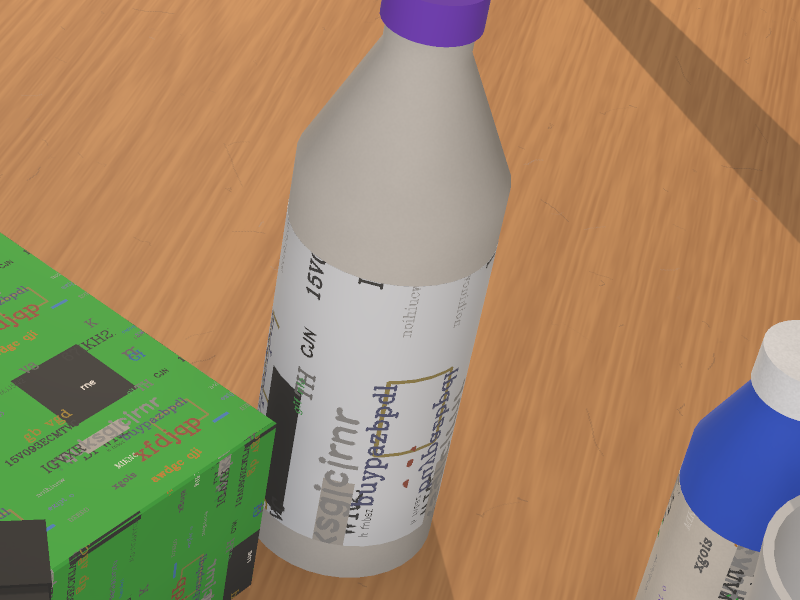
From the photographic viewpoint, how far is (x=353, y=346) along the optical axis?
55.6cm

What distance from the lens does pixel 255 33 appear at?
0.882 meters

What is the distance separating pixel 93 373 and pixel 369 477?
93 millimetres

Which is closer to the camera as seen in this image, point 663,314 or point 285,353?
point 285,353

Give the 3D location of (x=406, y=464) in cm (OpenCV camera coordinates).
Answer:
(0.2, 5.2, 59.0)

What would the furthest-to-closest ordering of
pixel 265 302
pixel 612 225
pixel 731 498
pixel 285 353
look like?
1. pixel 612 225
2. pixel 265 302
3. pixel 285 353
4. pixel 731 498

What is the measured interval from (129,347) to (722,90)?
42.8cm

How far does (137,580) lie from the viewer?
1.778ft

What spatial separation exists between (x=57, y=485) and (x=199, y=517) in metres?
0.048

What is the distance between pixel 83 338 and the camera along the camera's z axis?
57.8cm

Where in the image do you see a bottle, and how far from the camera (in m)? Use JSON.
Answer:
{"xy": [381, 294], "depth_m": 0.542}

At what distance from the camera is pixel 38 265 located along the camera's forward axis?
0.602 metres

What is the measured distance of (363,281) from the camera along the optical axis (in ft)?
1.774

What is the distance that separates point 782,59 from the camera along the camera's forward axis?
94.5 cm

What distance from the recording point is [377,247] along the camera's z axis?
533 mm

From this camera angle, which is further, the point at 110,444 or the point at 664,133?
the point at 664,133

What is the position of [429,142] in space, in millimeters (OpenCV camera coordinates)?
(8, -44, 523)

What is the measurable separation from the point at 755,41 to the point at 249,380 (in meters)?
0.395
